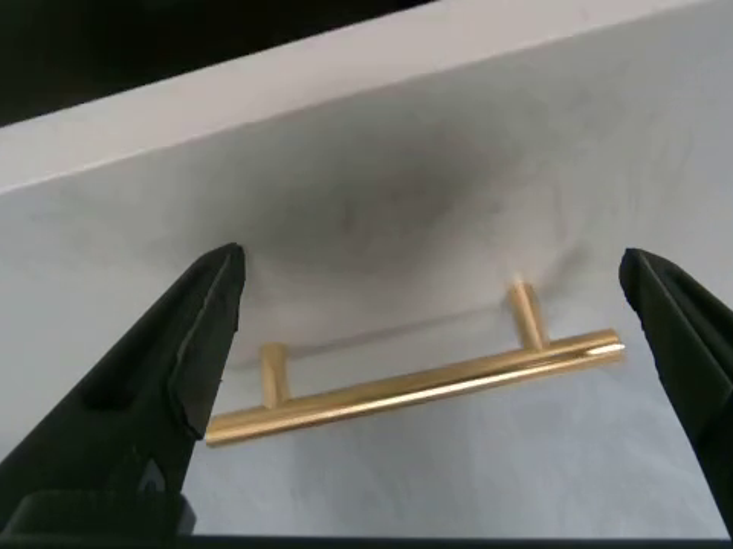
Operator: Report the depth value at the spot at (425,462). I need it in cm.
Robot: 60.7 cm
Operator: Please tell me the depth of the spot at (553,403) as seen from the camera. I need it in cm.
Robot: 59.6 cm
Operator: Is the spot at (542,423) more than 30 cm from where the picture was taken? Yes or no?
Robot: yes
